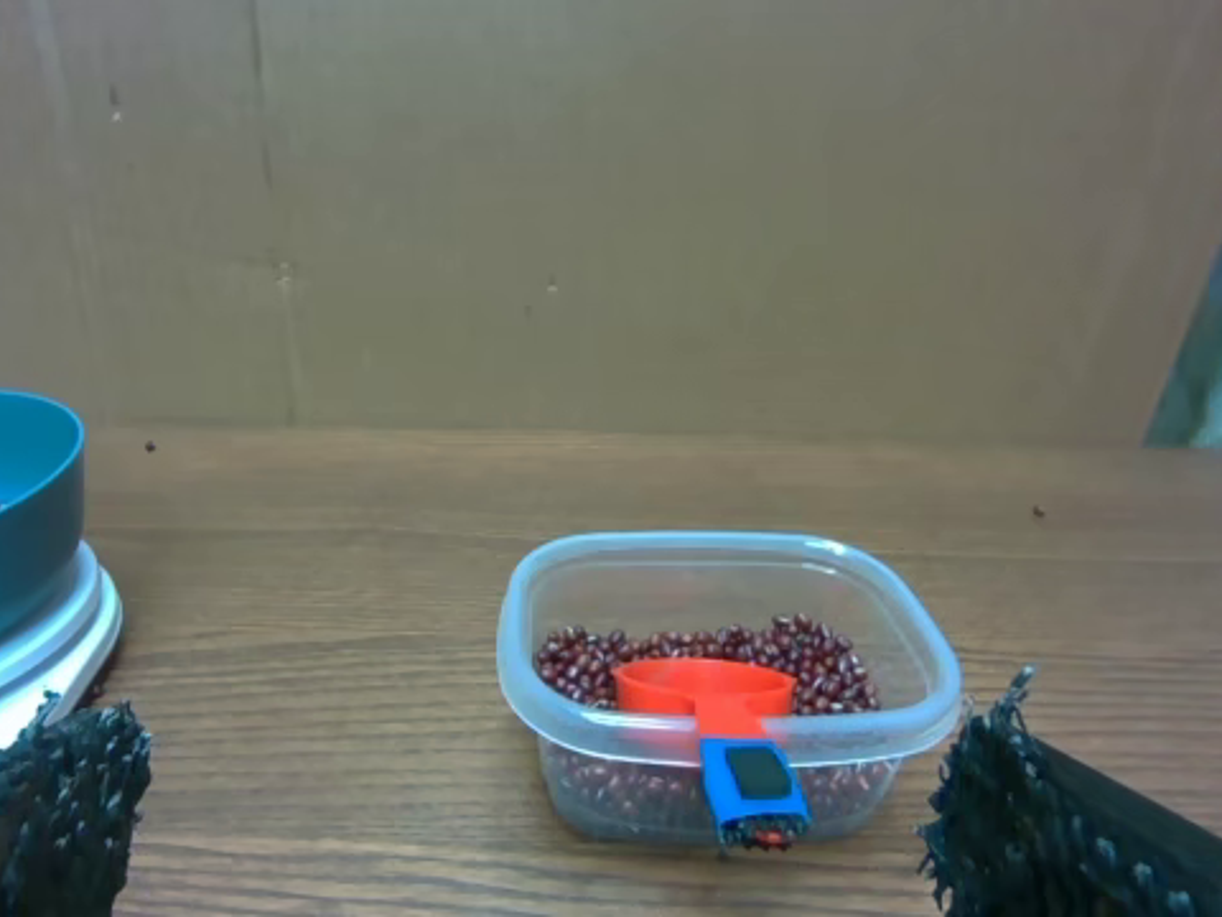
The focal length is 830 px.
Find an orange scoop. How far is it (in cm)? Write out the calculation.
Location: (729, 714)
Edges: (618, 686), (789, 707)
Size in pixels = √((789 - 618)² + (707 - 686)²) = 172 px
Actual size ≈ 5.9 cm
Distance from the camera = focal length · actual size / size in pixels = 830 · 5.9 / 172 = 28.5 cm
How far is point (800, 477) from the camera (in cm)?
57.1
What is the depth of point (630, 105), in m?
0.530
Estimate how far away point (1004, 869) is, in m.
0.087
